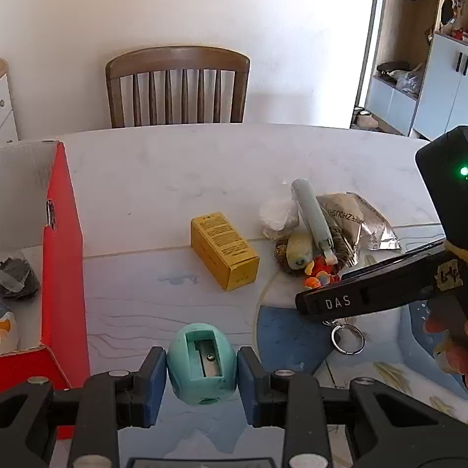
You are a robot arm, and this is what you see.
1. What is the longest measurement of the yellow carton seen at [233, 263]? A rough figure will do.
8 cm.
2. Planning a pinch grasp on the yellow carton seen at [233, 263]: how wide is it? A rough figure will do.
4 cm.
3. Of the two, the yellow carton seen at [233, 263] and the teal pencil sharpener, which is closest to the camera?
The teal pencil sharpener.
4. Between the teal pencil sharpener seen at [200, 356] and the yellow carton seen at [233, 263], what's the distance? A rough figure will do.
16 cm.
